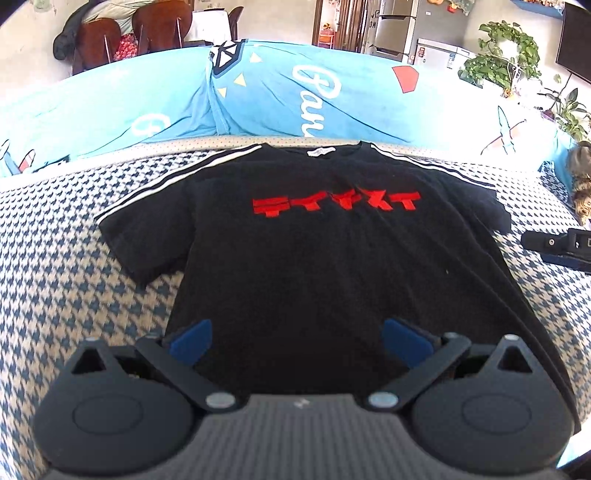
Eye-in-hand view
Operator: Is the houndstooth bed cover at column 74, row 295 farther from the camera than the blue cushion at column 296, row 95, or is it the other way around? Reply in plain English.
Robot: It would be the blue cushion.
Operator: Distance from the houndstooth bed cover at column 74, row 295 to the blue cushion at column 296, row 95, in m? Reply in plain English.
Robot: 0.428 m
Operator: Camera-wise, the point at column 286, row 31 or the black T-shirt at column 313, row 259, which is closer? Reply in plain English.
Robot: That's the black T-shirt at column 313, row 259.
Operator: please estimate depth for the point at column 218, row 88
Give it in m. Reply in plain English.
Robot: Roughly 0.373 m.
